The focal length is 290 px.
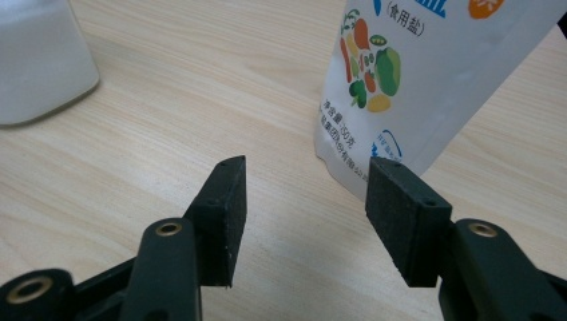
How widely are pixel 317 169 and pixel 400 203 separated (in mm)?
100

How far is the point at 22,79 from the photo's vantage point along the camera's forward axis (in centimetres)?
15.7

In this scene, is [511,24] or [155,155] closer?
[511,24]

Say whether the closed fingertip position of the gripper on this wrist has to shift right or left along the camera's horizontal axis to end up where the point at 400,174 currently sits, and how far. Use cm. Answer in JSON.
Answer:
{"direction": "right", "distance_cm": 2.5}

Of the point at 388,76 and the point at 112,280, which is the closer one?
the point at 112,280

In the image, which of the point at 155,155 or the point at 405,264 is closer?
the point at 405,264

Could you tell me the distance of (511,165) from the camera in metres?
0.200

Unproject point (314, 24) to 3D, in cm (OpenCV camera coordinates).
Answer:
(3.3, -14.2, 30.4)

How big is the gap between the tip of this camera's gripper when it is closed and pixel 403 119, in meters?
0.047

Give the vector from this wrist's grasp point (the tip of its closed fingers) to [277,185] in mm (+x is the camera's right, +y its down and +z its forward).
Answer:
(-12, 8, 53)

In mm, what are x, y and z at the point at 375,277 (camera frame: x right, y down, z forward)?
(43, 55, 137)

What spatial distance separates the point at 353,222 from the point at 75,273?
0.131 m

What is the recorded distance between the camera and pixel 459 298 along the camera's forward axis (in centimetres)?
6.3

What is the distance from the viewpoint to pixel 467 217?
0.545ft

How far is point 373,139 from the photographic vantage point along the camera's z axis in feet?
0.451

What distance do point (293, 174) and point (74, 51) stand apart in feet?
0.500

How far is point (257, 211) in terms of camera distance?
0.500ft

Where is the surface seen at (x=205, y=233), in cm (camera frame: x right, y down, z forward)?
(-1.9, 1.8, 7.0)

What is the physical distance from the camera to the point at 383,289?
0.438 ft

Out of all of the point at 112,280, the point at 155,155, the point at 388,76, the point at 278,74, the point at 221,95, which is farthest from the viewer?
the point at 278,74

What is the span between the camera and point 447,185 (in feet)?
0.593

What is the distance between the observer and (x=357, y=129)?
0.482 ft

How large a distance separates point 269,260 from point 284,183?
0.045 metres

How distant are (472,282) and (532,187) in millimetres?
184

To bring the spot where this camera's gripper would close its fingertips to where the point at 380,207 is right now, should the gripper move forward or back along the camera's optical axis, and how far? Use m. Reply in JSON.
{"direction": "back", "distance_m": 0.023}

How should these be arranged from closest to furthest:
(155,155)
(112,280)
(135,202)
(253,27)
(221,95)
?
(112,280) < (135,202) < (155,155) < (221,95) < (253,27)

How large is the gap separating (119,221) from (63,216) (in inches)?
1.04
